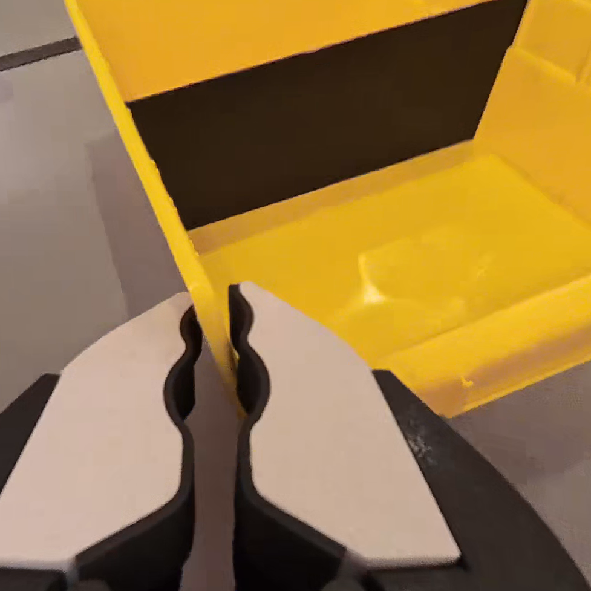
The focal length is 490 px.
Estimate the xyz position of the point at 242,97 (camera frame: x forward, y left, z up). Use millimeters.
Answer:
(218, 25, 85)

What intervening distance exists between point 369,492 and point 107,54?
0.317m

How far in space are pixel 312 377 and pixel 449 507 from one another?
0.108 feet

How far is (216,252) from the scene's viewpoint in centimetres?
24.9

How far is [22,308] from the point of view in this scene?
236mm

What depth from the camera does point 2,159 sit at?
1.014ft

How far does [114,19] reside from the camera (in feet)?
0.950

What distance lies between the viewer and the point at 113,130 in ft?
1.085

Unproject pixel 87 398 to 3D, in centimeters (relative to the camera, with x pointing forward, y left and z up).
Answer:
(8.2, 3.8, -1.9)

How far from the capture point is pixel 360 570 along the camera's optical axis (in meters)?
0.062

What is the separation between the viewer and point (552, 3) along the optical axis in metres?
0.249

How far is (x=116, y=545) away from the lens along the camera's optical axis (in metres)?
0.059

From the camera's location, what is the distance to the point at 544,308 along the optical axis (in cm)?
15.7

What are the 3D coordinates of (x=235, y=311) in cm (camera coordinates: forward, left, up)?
(11.9, 1.6, -0.5)
